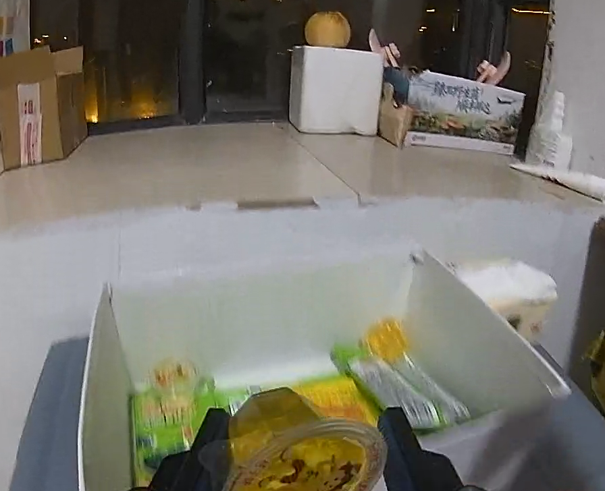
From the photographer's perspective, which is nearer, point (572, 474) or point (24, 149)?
point (572, 474)

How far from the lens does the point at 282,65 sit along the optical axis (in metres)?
0.914

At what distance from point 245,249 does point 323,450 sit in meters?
0.371

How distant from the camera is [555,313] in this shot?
0.675 metres

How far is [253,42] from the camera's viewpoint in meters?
0.872

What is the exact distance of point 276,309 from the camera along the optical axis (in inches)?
14.21

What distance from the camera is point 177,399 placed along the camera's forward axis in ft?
1.064

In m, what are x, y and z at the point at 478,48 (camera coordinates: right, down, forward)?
(0.458, -0.545, 0.953)

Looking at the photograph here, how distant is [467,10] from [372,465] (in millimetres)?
1153

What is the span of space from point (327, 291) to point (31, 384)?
420mm

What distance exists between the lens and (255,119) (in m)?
0.930

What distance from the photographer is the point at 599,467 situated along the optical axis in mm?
272

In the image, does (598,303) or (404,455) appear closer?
(404,455)

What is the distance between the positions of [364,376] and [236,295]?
130 mm

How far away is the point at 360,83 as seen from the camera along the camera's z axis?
779 millimetres

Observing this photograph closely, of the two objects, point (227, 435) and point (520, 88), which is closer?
point (227, 435)

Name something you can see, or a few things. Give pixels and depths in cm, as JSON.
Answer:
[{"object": "white box", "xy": [308, 317], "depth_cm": 37.4}, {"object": "jelly cup", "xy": [301, 469], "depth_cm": 9.8}]

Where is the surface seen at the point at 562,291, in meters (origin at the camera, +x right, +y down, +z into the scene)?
(0.476, 0.068, 0.654)
